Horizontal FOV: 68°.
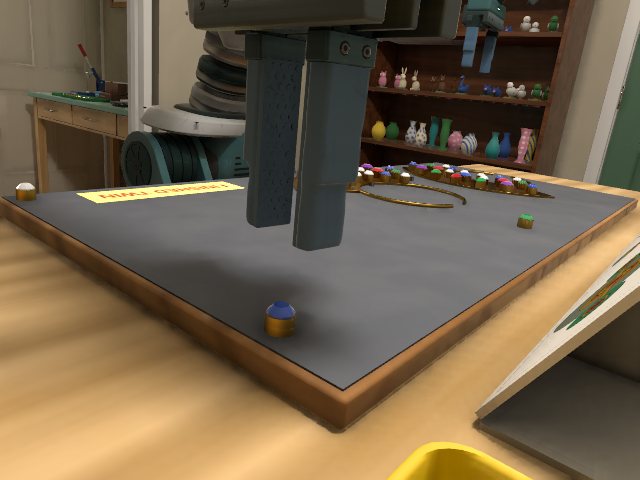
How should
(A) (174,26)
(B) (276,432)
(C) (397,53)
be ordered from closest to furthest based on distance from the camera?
(B) (276,432)
(A) (174,26)
(C) (397,53)

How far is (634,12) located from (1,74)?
334.0 centimetres

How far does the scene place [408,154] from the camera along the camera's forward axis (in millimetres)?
2558

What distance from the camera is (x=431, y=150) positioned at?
2.178 meters

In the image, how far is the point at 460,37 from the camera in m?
2.046

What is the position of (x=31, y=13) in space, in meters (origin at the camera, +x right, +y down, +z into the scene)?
(-1.786, -1.402, 2.950)

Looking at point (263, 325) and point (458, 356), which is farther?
point (458, 356)

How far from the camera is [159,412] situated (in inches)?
6.47

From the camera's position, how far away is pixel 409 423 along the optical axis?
0.566ft

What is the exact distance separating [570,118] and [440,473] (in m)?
2.304

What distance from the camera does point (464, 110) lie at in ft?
7.632

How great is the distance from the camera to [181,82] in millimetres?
1728

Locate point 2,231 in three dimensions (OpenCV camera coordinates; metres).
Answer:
(-0.216, -0.006, 0.324)

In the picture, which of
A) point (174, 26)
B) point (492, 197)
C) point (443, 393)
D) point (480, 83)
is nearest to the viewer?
point (443, 393)

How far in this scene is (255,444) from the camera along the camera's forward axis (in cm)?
15.4

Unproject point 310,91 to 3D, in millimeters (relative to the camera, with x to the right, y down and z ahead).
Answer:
(-4, -56, 178)

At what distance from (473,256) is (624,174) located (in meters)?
2.035

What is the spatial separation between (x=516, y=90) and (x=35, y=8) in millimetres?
2880

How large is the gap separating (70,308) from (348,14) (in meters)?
0.185

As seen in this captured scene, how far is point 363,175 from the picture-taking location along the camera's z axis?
22.89 inches

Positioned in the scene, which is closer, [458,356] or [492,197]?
[458,356]

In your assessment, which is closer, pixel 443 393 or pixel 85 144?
pixel 443 393

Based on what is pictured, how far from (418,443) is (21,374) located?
0.480ft
